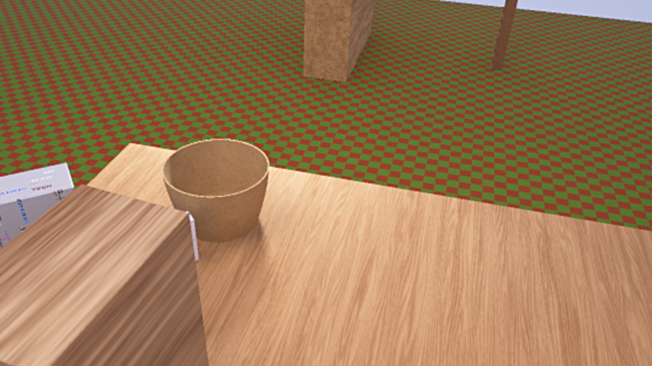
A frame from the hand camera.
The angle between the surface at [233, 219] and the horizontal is 78 deg.
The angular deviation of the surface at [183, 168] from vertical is 10 deg.
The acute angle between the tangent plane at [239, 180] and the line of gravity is 14 deg.
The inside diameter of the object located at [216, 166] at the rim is 13.2 centimetres.
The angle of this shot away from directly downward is 55 deg.
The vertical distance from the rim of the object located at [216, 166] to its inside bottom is 7.8 centimetres.
